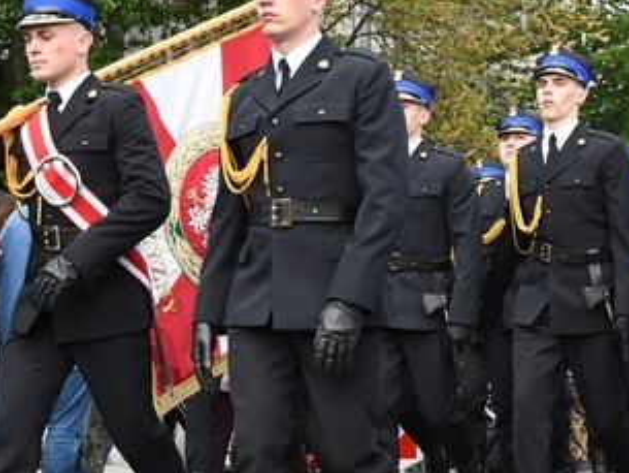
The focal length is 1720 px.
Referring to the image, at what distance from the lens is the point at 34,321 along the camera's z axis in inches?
231

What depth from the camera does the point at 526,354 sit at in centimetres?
763

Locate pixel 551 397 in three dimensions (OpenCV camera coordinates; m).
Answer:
(1.03, 0.70, 7.50)

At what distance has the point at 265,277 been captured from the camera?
525 centimetres

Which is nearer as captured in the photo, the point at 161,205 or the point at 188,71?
the point at 161,205

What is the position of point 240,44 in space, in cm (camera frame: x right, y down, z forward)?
(-41, -105, 942)

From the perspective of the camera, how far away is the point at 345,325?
4986 mm

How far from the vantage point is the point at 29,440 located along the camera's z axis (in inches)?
227

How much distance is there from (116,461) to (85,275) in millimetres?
8000

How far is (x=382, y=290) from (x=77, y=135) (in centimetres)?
146

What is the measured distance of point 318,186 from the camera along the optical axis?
526 cm

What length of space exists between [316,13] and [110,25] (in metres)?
15.2

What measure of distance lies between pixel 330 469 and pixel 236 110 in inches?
46.7

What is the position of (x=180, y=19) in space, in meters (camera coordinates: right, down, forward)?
(-1.78, -2.87, 22.84)

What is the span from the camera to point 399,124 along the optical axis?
5.26 m

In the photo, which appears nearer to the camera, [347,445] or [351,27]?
[347,445]

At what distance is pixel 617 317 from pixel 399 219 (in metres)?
2.55

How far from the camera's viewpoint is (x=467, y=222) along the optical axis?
27.9ft

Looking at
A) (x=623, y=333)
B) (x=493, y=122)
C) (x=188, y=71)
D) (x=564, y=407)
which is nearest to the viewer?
(x=623, y=333)

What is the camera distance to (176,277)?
29.7 feet

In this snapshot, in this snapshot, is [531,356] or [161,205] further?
[531,356]

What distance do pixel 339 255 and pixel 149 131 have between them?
1200 millimetres

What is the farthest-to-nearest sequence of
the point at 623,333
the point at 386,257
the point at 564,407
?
the point at 564,407 → the point at 623,333 → the point at 386,257
